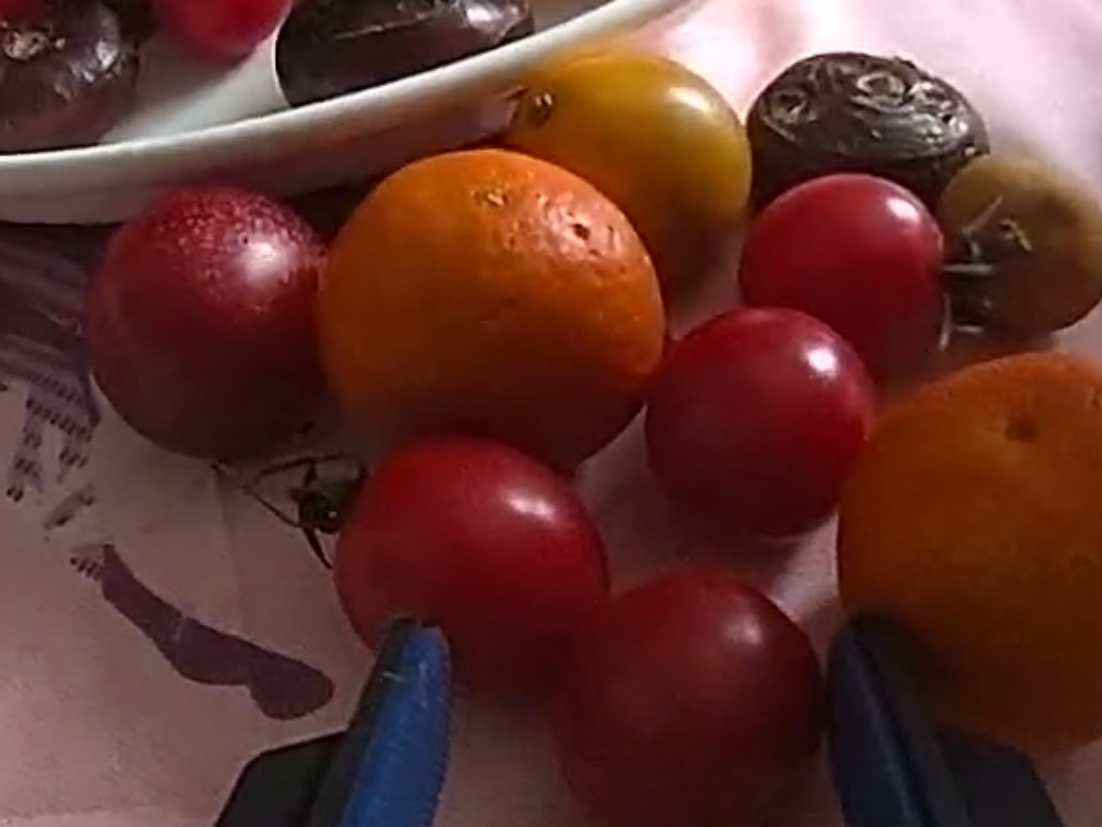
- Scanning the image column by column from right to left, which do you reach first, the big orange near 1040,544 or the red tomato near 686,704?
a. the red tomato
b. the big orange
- b
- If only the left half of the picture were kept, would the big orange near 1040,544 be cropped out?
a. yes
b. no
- a
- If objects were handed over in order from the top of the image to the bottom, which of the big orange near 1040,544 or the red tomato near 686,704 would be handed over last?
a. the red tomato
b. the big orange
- a
